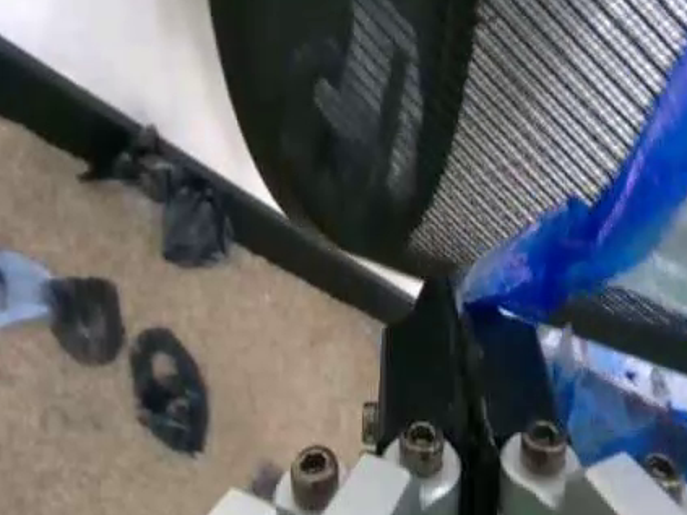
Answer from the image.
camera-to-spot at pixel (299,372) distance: 56 centimeters.
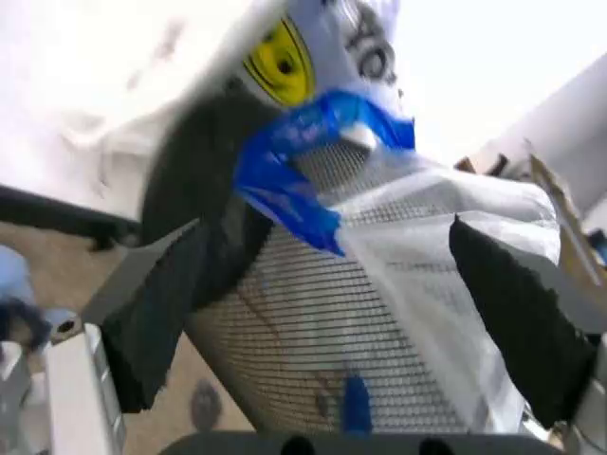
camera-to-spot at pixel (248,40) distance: 30 centimeters.
